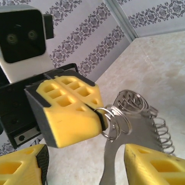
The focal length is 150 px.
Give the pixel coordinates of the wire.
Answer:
(105, 115)

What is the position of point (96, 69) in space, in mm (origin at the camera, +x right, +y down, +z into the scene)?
(22, -120, 799)

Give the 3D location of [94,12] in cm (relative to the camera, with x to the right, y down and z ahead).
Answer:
(1.0, -38.4, 73.0)

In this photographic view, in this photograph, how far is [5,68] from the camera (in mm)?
131

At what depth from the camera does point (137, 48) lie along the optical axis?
70.4 cm

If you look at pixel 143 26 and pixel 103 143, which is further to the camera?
pixel 143 26

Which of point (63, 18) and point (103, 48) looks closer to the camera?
point (63, 18)

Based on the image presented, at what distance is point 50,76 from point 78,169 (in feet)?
1.22

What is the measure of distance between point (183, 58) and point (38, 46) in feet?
1.52

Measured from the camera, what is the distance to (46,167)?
90mm

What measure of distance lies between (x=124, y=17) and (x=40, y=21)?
0.74 metres

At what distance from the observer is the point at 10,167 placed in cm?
7.0

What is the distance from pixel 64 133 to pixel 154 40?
2.177 ft

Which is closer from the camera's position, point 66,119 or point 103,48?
point 66,119

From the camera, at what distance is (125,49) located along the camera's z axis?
2.552 ft

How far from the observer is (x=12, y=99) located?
13.5cm

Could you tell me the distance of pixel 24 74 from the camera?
14.4 centimetres

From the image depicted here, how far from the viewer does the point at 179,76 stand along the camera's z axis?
0.43 meters
